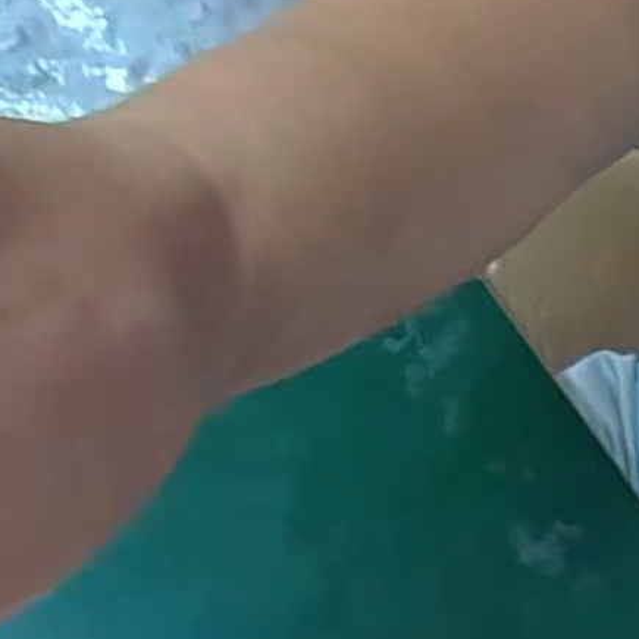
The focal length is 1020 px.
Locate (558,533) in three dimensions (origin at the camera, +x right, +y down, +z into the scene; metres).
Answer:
(0.073, 0.065, 0.308)

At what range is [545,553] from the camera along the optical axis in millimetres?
304

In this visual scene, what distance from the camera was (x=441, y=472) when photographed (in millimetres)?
322

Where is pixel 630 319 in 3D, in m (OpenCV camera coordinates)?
(0.184, 0.000, 0.588)

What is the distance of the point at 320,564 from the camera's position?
301 mm

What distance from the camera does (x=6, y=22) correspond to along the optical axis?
0.44m

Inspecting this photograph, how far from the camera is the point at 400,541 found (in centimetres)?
30.7

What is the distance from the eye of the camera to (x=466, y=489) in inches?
12.57

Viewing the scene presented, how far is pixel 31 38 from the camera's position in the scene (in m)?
0.44

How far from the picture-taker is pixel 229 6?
0.44 m

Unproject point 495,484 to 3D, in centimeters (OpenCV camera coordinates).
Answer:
(5.7, 5.2, 32.4)

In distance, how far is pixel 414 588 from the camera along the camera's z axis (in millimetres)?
300
